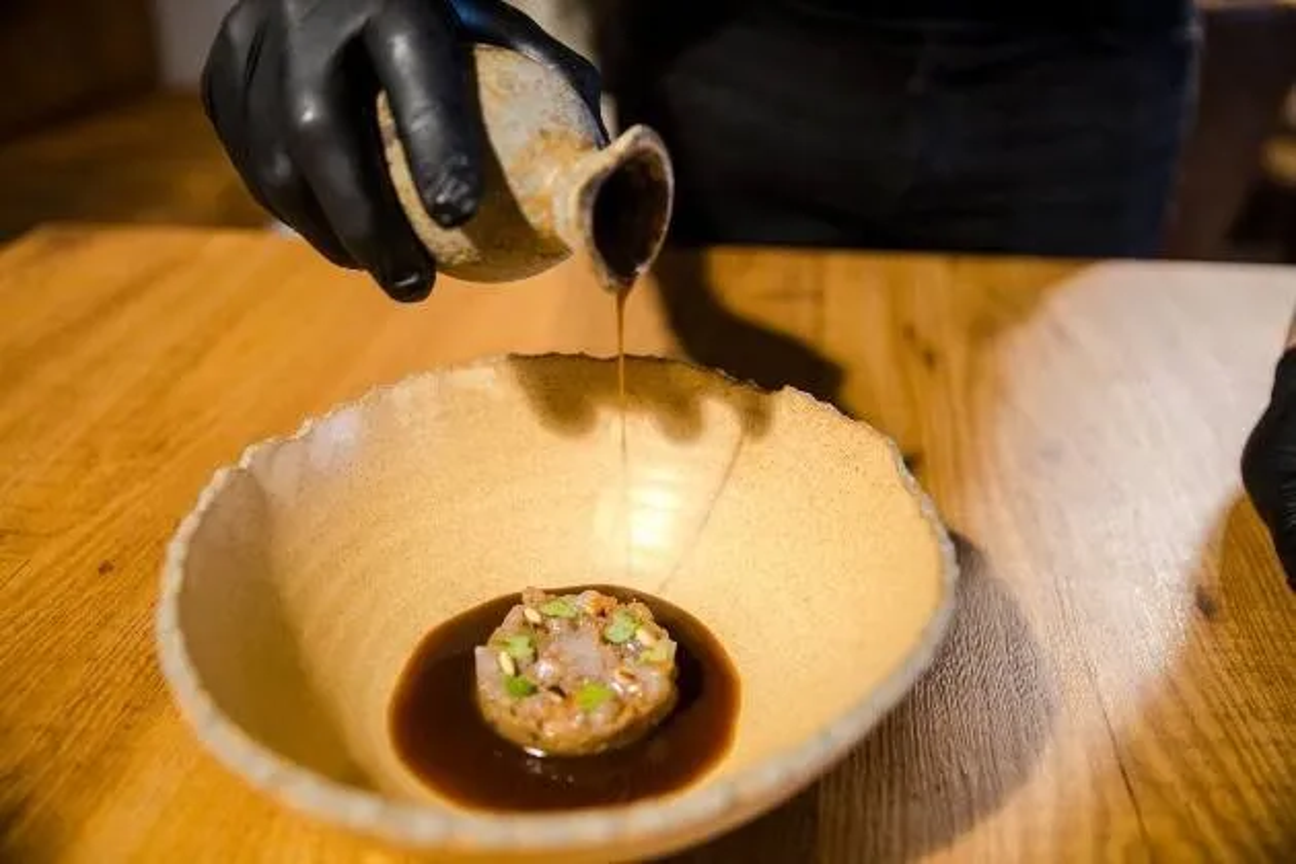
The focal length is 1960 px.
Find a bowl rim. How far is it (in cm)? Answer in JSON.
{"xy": [556, 821], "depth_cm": 51.0}
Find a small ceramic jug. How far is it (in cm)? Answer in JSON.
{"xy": [546, 184], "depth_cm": 60.2}
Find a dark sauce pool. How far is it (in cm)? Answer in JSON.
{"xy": [554, 782], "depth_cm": 61.4}
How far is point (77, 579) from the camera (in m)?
0.716
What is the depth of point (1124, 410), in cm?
83.3
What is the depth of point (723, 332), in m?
0.903
